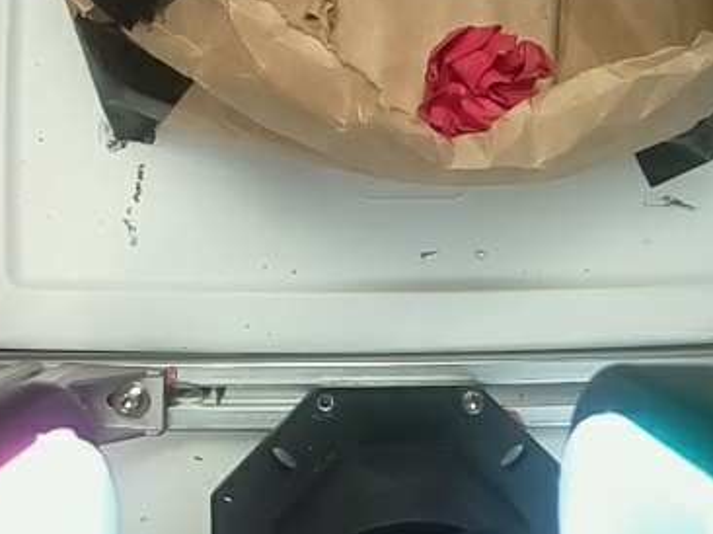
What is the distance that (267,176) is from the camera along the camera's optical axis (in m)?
0.273

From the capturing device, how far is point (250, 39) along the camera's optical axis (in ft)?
0.503

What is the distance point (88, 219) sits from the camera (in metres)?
0.269

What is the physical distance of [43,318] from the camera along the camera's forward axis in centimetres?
27.0

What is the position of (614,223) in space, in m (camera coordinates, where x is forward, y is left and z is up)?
(0.281, -0.111, 0.019)

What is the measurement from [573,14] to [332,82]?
0.556 ft

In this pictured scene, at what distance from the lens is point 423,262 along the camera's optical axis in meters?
0.277

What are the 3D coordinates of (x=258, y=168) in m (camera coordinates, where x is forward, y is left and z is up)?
(0.272, 0.042, 0.042)

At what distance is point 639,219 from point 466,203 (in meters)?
0.076

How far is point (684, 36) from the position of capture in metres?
0.277

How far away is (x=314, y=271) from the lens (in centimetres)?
27.5

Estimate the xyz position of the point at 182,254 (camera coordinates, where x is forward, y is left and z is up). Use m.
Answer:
(0.272, 0.074, 0.005)

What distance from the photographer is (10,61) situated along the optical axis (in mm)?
266

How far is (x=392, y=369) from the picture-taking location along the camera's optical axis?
0.278 metres

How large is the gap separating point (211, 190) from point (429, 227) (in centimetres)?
9.5
